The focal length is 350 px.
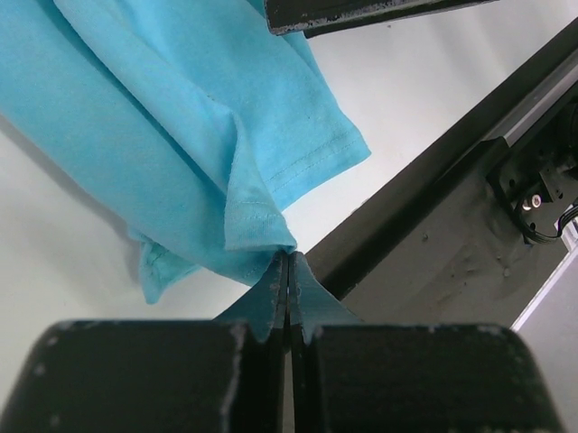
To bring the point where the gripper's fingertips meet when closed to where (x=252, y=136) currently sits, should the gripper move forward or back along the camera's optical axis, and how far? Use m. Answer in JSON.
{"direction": "forward", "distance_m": 0.026}

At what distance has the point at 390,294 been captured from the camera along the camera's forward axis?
0.727ft

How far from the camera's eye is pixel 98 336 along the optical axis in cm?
3.4

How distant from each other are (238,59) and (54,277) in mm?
130

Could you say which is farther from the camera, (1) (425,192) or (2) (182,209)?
(1) (425,192)

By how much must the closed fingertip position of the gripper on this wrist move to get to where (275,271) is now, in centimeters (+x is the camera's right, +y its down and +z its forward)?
(-0.4, 0.0, -3.1)

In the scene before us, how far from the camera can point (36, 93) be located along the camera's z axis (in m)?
0.132

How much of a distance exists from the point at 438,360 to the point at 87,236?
165 mm

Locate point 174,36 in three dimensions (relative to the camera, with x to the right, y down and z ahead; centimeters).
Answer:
(-5.4, -8.4, 16.0)

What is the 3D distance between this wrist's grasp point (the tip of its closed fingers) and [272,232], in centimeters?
1.7

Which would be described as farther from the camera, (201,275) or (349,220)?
(349,220)

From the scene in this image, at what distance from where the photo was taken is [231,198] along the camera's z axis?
0.142 metres

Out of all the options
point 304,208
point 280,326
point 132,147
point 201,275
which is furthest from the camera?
point 304,208

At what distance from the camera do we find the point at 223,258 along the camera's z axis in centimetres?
16.2

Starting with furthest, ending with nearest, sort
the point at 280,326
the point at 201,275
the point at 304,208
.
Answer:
1. the point at 304,208
2. the point at 201,275
3. the point at 280,326

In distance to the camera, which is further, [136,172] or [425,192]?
[425,192]

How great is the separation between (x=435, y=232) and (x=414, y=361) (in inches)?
8.68

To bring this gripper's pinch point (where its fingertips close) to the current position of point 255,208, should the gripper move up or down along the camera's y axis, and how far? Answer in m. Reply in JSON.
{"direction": "up", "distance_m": 0.022}

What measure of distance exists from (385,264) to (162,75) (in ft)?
0.528

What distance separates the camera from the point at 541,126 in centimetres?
26.1

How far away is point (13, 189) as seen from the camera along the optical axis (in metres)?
0.147

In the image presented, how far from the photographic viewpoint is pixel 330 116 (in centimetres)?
18.3

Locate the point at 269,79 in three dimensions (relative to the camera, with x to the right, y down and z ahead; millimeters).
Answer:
(-11, -69, 173)

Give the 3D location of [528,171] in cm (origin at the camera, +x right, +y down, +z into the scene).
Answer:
(17.2, -3.5, 25.3)

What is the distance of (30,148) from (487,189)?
0.891ft

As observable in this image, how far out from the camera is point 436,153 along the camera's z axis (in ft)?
0.806

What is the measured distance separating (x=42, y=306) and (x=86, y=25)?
11.8 cm
